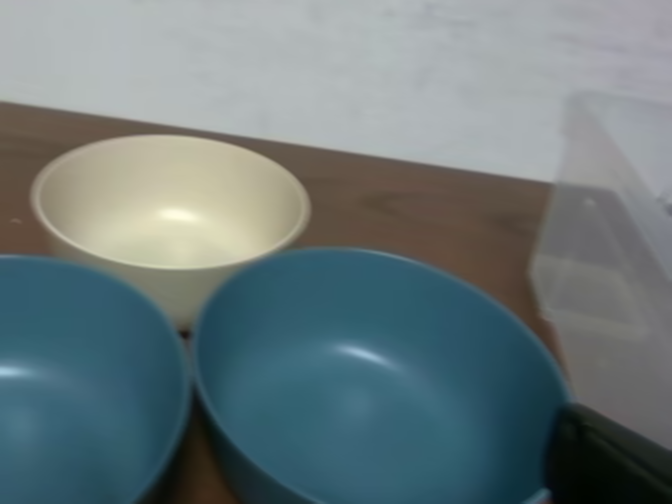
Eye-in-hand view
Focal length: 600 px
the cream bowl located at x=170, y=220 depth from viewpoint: 0.437 m
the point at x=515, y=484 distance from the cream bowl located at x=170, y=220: 0.290 m
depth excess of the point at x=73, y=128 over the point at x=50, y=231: 0.258 m
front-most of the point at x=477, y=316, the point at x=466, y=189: the point at x=477, y=316
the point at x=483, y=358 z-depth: 0.322 m
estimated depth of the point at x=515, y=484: 0.267 m
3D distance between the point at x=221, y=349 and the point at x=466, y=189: 0.360 m
